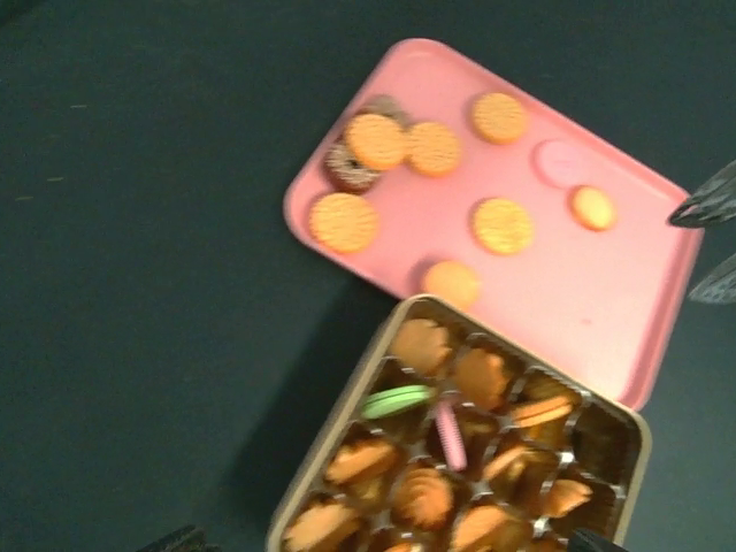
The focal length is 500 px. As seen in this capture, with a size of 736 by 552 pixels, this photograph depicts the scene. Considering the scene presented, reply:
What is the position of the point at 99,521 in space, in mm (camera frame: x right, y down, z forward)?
(-159, 146, 299)

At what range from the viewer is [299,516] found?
0.930 ft

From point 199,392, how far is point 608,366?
0.978ft

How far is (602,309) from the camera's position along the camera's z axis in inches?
15.29

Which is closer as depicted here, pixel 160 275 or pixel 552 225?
pixel 160 275

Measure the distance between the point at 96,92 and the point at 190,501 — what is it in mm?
300

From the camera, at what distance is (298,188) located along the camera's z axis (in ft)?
1.218

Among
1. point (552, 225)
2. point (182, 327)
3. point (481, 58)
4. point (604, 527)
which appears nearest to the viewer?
point (604, 527)

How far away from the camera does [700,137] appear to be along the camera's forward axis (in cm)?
46.0

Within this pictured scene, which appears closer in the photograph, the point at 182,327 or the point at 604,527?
the point at 604,527

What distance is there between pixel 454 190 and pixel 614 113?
0.186 metres

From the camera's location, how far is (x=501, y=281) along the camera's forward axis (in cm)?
38.2

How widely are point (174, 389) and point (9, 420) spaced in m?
0.095

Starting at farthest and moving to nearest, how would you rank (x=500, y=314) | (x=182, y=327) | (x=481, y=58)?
(x=481, y=58), (x=500, y=314), (x=182, y=327)

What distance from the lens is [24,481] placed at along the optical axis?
0.299 metres

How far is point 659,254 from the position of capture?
412 mm

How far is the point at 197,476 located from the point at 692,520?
0.350 m

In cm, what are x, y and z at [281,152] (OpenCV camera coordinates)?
(-6.6, -9.5, 38.9)

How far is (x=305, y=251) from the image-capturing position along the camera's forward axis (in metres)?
0.368

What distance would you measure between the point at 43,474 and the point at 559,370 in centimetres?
32.0

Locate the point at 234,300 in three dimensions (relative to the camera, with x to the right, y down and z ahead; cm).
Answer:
(-9.2, 1.7, 34.9)

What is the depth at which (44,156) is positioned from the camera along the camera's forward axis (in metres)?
0.360

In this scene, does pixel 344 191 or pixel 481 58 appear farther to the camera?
pixel 481 58
